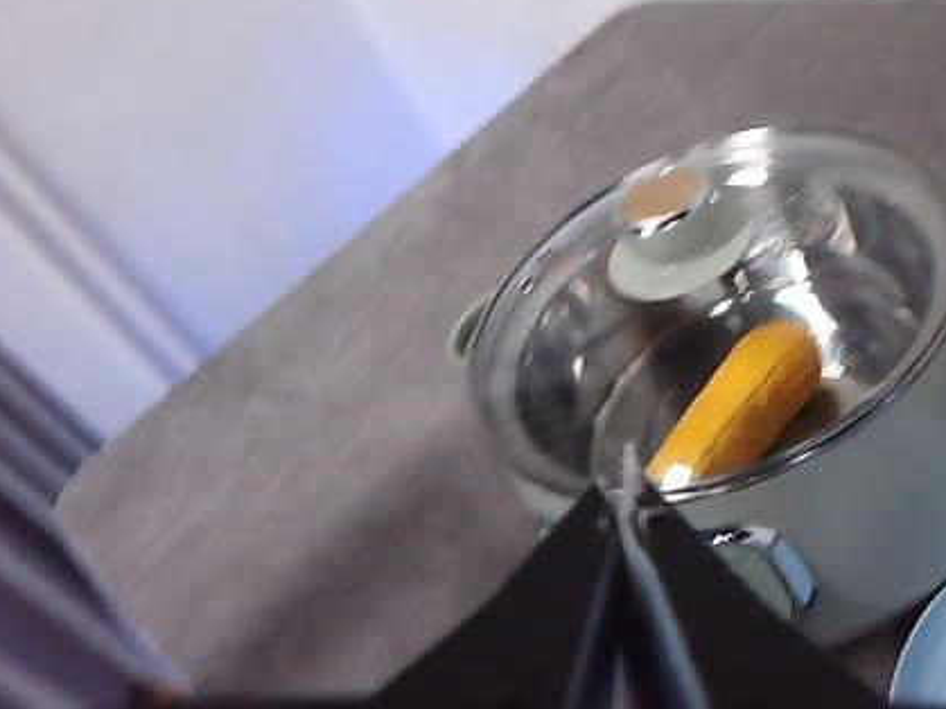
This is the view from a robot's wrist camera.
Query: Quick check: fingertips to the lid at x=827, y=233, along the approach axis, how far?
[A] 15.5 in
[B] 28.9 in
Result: A
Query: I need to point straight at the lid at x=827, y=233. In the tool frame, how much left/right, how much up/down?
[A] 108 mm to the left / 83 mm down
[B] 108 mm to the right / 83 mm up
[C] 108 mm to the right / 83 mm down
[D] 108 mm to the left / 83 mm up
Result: C
